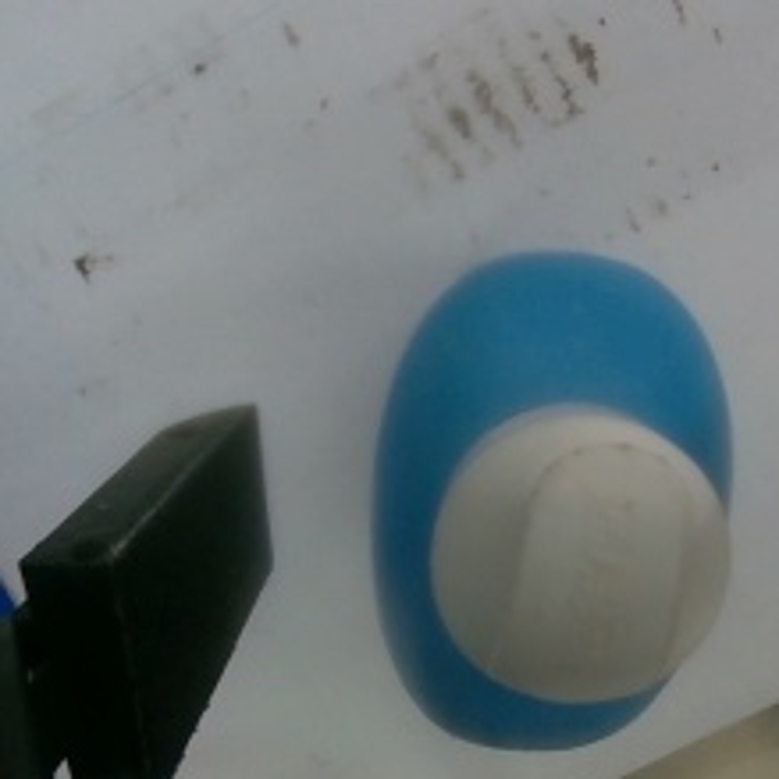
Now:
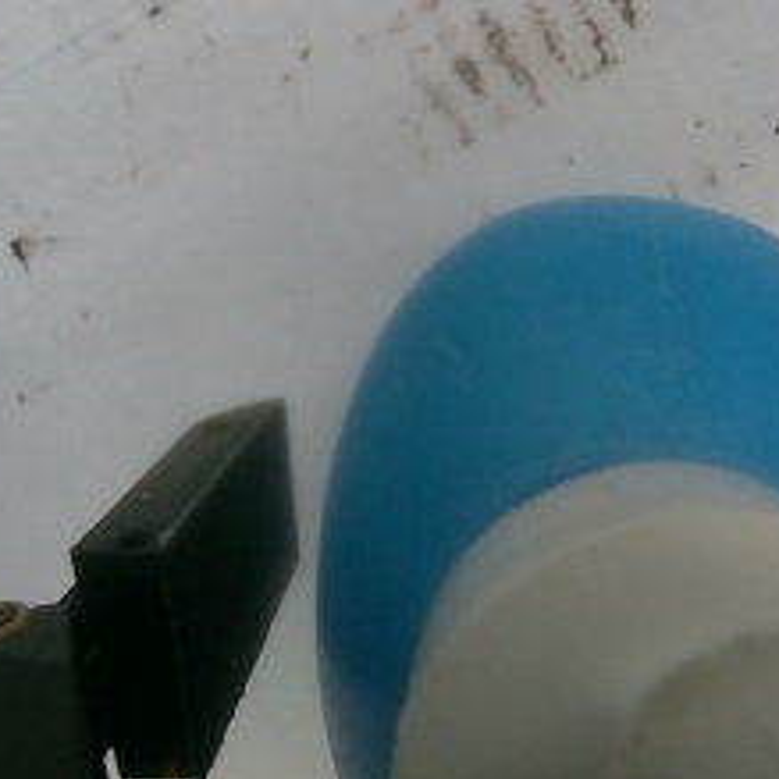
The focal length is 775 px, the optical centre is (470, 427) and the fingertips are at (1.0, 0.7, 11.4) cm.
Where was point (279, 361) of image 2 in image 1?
[304, 361]
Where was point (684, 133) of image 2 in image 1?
[639, 170]
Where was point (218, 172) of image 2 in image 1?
[251, 202]
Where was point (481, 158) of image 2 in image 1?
[471, 190]
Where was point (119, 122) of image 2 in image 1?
[168, 160]
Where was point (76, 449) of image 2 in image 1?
[129, 436]
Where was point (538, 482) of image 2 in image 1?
[503, 415]
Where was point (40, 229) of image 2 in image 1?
[101, 249]
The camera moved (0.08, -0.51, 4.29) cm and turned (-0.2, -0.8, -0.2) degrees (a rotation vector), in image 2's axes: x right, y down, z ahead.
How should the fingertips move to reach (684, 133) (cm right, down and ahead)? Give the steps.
Same point in image 1: (639, 170)
Lens distortion: small
With the camera's turn undone = (639, 170) rotated by (0.2, 0.8, 0.2) degrees = (651, 167)
Shift in y = 167 - 133 = 34 px
Pixels from centre = 167 - 427 = -260 px
Depth = (focal length × move down - pixels from centre × move ahead) / shift = (775 × (-0.51) - (-260) × 4.29) / 34 = (-395.25 - (-1115.4)) / 34 = 720.15 / 34 = 21.2 cm
Right of the camera = (x - centre x) × depth / focal length = (684 - 470) × 21.2 / 775 = 5.9 cm
Down from the camera = (y - centre y) × depth / focal length = (133 - 427) × 21.2 / 775 = -8.0 cm
Offset = (right, down, depth) - fingertips = (5.9, -8.0, 21.2) - (1.0, 0.7, 11.4) = (4.9, -8.7, 9.8) cm
Would the fingertips close on that exact spot? no
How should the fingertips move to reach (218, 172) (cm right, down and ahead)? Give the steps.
Same point in image 1: (251, 202)
Lens distortion: small
With the camera's turn undone = (251, 202) rotated by (0.2, 0.8, 0.2) degrees = (263, 199)
Shift in x = 263 - 218 = 45 px
Pixels from centre = 263 - 470 = -207 px
Depth = (focal length × move right - pixels from centre × move ahead) / shift = (775 × 0.08 - (-207) × 4.29) / 45 = (62 - (-888.03)) / 45 = 950.03 / 45 = 21.1 cm
Right of the camera = (x - centre x) × depth / focal length = (218 - 470) × 21.1 / 775 = -6.9 cm
Down from the camera = (y - centre y) × depth / focal length = (172 - 427) × 21.1 / 775 = -6.9 cm
Offset = (right, down, depth) - fingertips = (-6.9, -6.9, 21.1) - (1.0, 0.7, 11.4) = (-7.9, -7.6, 9.7) cm
Would the fingertips close on that exact spot? no
